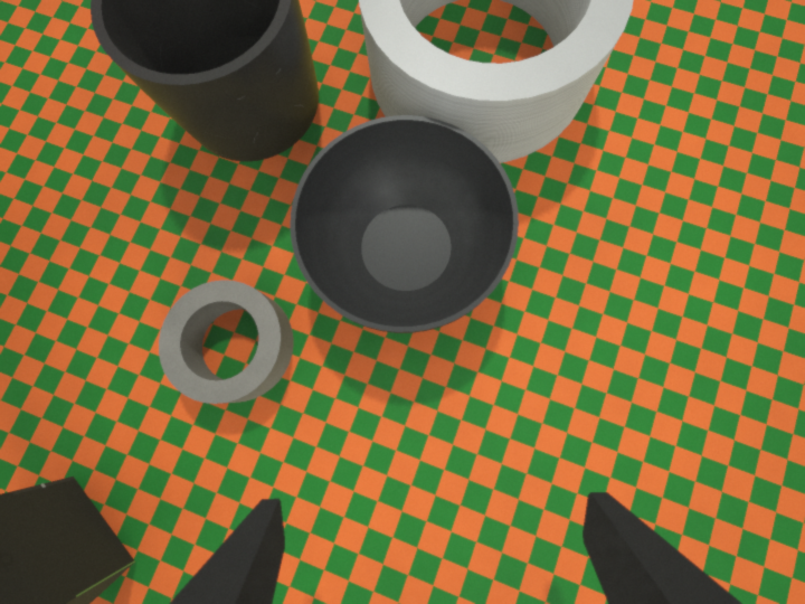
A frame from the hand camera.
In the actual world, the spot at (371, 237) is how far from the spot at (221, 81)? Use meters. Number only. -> 0.083
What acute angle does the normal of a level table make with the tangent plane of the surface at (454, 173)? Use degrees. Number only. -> 34
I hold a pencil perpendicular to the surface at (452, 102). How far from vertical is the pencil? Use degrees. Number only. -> 90
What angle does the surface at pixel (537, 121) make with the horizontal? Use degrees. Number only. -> 90
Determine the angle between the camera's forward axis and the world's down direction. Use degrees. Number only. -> 11
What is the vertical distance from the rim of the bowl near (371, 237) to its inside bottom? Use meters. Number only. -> 0.035
